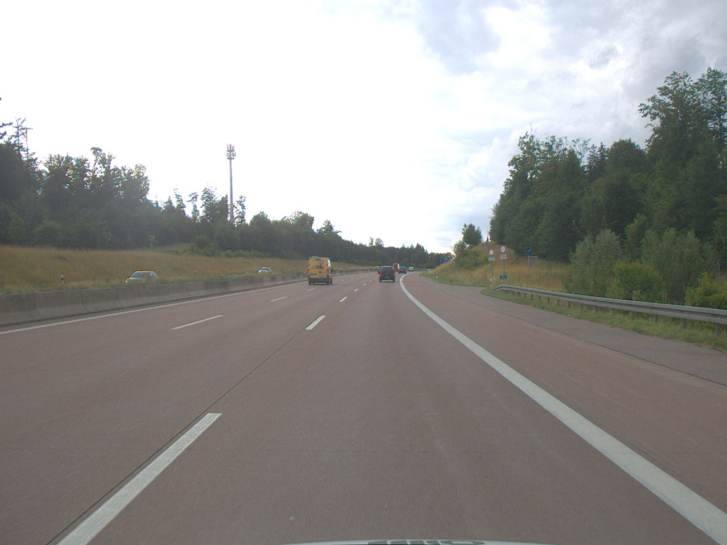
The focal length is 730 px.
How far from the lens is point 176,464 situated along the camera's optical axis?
586cm

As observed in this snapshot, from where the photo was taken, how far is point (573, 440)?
686cm

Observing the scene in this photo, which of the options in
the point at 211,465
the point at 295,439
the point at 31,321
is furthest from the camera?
the point at 31,321

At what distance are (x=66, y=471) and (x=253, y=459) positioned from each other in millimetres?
1411

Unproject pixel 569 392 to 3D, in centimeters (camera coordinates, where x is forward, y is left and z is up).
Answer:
(946, -267, -149)

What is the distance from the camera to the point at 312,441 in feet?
22.1

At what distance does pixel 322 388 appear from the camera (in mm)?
9804

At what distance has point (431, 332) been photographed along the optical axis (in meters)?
19.0

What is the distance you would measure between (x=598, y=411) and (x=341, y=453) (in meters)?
3.34

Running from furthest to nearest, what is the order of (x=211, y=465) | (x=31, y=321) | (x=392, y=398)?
(x=31, y=321)
(x=392, y=398)
(x=211, y=465)

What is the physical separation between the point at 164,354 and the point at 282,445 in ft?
25.0

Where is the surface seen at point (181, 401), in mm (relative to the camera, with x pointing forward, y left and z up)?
(8715, 2132, -1448)

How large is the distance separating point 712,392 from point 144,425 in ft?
23.3

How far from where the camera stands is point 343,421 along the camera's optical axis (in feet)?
24.7

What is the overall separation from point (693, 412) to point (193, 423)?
549cm

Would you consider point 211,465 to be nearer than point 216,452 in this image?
Yes

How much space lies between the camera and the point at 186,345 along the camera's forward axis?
15294mm

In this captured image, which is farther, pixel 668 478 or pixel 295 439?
pixel 295 439

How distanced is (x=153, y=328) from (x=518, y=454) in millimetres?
15057

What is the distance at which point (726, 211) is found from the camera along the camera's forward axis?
58.5 meters

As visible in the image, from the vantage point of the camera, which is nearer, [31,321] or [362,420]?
[362,420]

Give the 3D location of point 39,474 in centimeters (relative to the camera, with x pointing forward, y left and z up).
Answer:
(565, 246, -146)

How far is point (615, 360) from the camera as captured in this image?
42.6 ft
